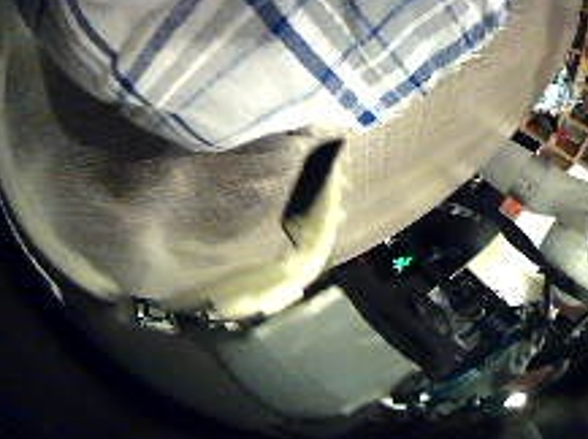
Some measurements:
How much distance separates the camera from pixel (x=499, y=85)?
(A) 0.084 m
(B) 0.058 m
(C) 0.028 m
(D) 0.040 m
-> A
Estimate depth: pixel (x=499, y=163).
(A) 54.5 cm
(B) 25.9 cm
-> B
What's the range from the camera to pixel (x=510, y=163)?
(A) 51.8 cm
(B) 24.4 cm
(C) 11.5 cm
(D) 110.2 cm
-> B
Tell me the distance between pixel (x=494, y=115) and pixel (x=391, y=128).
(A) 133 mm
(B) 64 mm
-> A
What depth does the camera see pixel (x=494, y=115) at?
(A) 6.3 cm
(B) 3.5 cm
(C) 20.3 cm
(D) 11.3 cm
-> D
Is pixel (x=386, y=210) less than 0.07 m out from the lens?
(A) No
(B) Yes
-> A
